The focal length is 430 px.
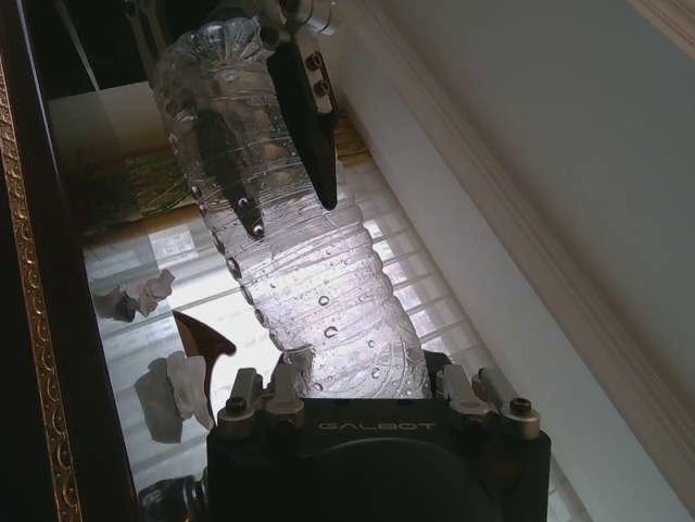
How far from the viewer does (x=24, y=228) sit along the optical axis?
0.319 metres

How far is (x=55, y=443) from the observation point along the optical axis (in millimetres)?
256

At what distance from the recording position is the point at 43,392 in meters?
0.269
